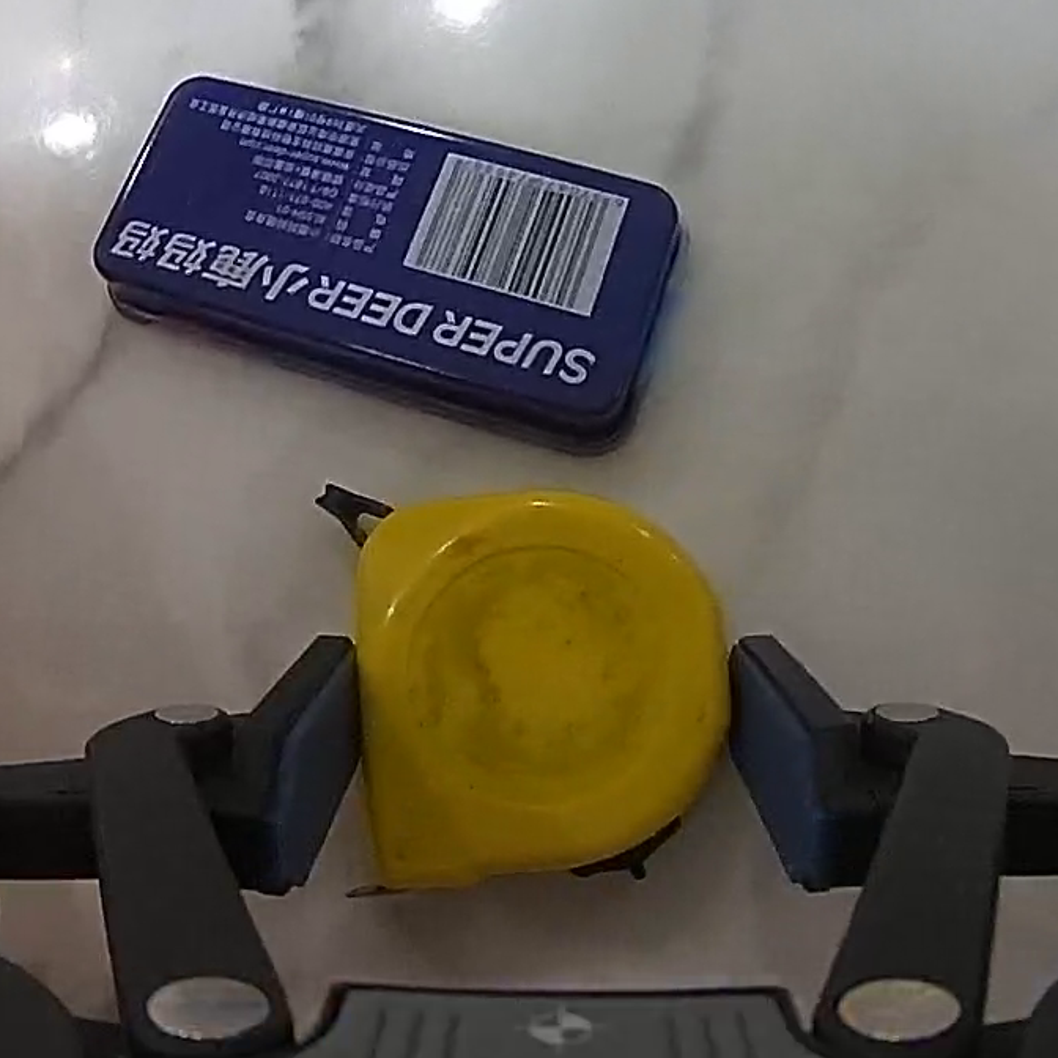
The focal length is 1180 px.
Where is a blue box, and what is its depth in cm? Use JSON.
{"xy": [495, 284], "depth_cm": 17.2}
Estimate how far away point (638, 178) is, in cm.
19.3
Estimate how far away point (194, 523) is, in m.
0.176
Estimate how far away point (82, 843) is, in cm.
8.9
